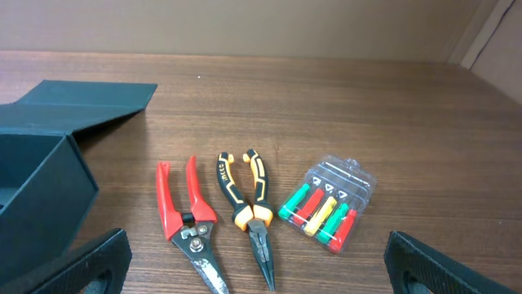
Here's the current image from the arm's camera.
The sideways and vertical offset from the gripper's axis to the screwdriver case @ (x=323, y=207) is 7 centimetres to the right and 10 centimetres down.
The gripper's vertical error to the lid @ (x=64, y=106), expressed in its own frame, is 4 centimetres down.
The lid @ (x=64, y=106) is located 44 centimetres from the end effector's fingertips.
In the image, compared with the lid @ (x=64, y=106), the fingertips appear lower.
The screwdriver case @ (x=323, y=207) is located 20 centimetres from the end effector's fingertips.
